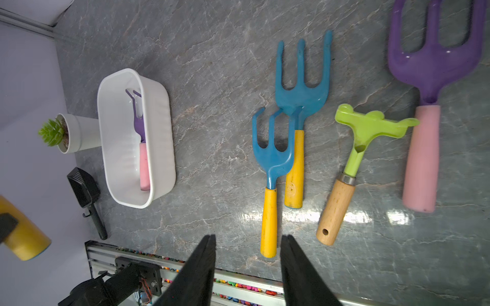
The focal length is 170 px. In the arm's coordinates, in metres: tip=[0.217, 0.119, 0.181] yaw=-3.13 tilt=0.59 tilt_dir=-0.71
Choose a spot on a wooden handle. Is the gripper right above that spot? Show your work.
Wooden handle: pixel (342, 191)
Where the gripper would land: (298, 180)
Error right in the image ≈ 0.053 m
Error up in the image ≈ -0.007 m
Image right, in the arm's axes = (cos(yaw), sin(yaw)) = (cos(-3.13), sin(-3.13)) = (-1.000, -0.012)
Image up, in the arm's axes = (-sin(yaw), cos(yaw)) = (0.012, -1.000)
Move = error right * image right + error up * image up = 0.053 * (-1.000, -0.012) + (-0.007) * (0.012, -1.000) = (-0.053, 0.006) m
Goal = tip + move = (0.217, 0.119) + (-0.053, 0.006) = (0.164, 0.125) m
Distance to move = sqrt((-0.053)^2 + 0.006^2) = 0.053 m
Lined up (within 0.02 m)? 0.053 >= 0.02, so no
